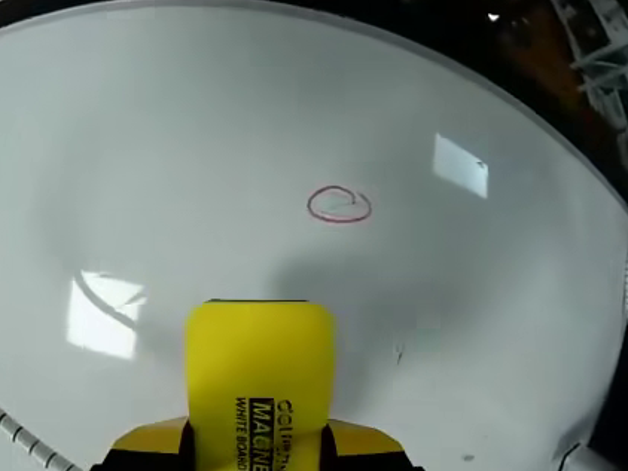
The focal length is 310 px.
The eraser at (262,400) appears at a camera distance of 3.3 in.
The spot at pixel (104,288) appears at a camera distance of 6.3 in.
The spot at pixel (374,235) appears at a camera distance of 7.7 in.
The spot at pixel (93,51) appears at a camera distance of 6.6 in.
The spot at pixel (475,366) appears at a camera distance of 8.2 in.
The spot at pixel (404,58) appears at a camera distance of 8.4 in.
